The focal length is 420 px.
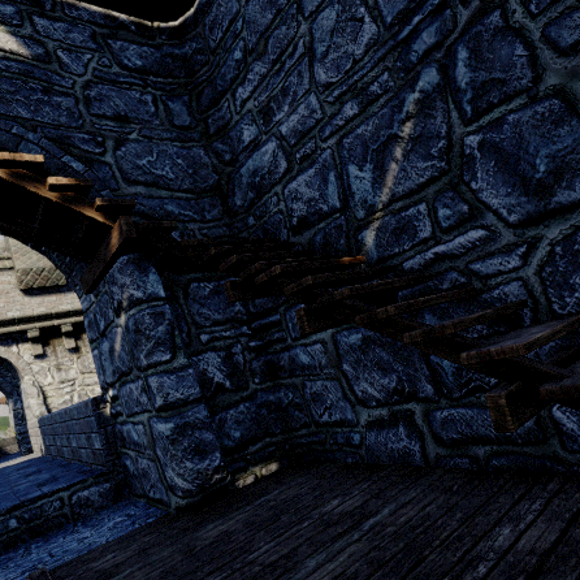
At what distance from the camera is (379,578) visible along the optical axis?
2.16 meters

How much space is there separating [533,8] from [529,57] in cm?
27

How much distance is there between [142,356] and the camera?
4.39 metres

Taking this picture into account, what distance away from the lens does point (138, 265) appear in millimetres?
4539

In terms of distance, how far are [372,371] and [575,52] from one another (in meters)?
2.80

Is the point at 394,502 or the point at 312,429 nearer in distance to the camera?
the point at 394,502

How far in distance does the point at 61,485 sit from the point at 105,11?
19.8 ft

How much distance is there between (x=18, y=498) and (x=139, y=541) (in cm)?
281

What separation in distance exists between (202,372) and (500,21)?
4.11 m

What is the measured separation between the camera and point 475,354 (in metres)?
2.13

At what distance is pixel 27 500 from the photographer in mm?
5023

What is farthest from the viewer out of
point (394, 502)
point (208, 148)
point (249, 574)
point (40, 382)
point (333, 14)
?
point (40, 382)

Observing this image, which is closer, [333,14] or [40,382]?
[333,14]

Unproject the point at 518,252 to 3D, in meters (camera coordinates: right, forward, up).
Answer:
(1.59, 2.87, 0.25)

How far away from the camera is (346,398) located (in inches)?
172

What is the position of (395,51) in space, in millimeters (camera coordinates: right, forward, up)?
(856, 3483, 1884)

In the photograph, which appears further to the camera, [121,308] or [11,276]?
[11,276]

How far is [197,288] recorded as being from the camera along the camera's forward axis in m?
5.07

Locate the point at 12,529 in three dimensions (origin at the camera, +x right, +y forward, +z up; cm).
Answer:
(-331, 485, -288)

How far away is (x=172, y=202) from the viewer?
522cm

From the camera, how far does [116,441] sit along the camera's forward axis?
574 centimetres

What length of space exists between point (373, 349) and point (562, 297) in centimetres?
172

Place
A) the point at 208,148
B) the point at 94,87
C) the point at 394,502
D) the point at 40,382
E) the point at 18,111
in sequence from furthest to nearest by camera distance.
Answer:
1. the point at 40,382
2. the point at 208,148
3. the point at 94,87
4. the point at 18,111
5. the point at 394,502
